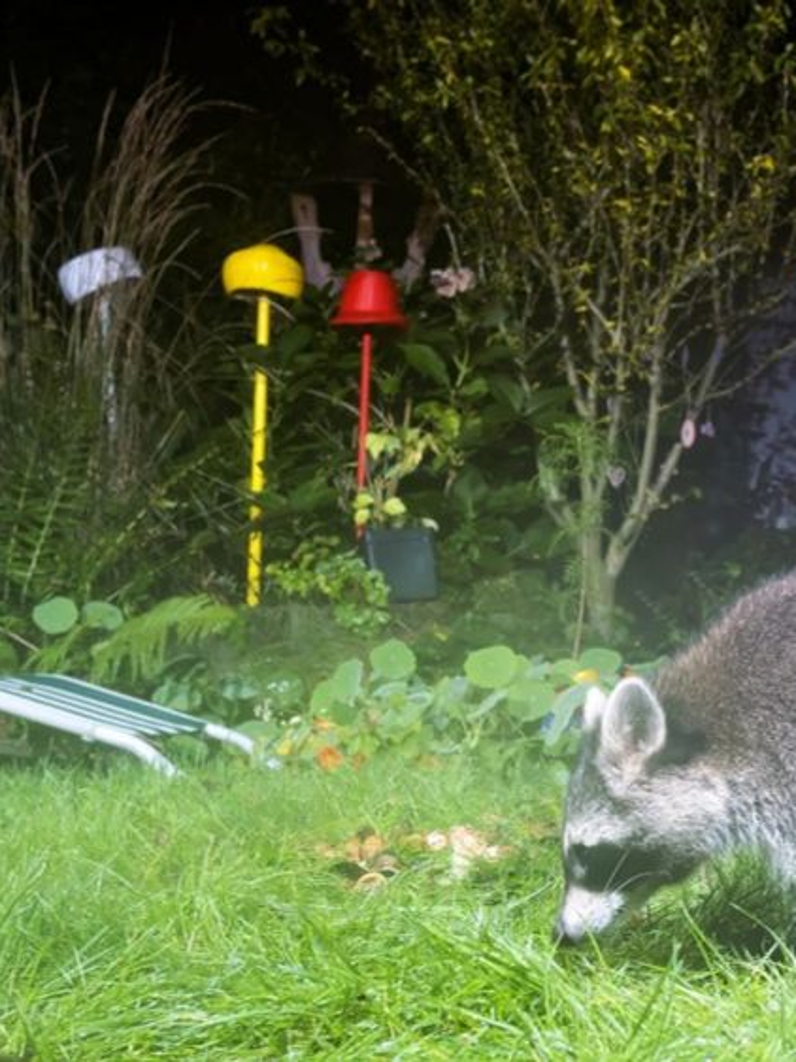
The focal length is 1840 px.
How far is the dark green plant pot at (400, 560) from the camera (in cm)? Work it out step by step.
Endpoints: (400, 527), (400, 603)
Real span: about 24.6 cm
Span in the image = 603 - 527 = 76 px
Depth = focal length * real span / span in the image = 1840 * 24.6 / 76 = 595.6 cm
